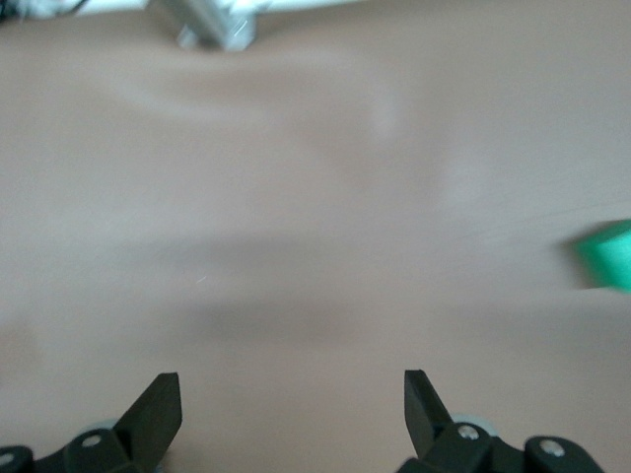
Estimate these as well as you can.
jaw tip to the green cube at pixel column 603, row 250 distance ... 30.3 centimetres
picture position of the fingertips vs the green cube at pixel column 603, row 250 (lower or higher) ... lower
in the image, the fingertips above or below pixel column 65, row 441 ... above
